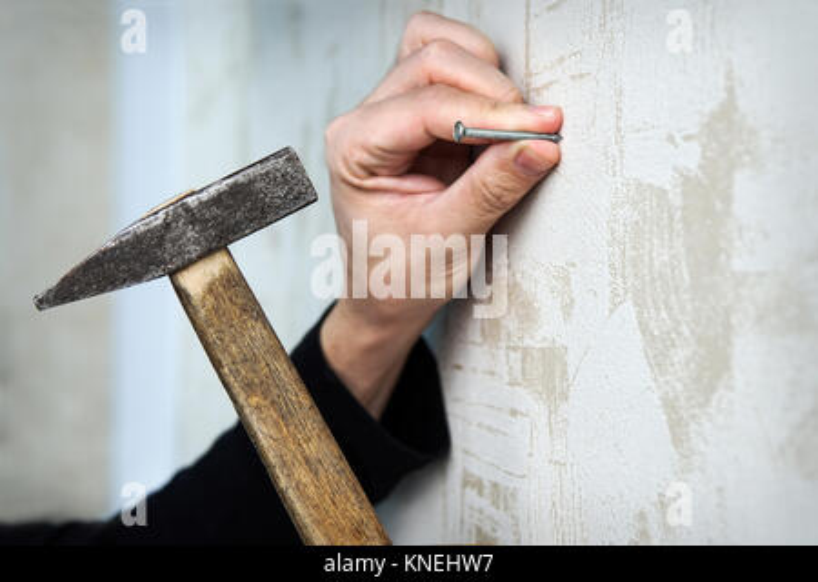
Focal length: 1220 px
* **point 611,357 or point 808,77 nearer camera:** Point 808,77
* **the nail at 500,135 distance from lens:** 437 mm
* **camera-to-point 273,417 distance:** 426 mm
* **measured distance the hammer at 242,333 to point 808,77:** 206 mm
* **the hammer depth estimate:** 430 mm
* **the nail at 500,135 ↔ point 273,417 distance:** 129 mm
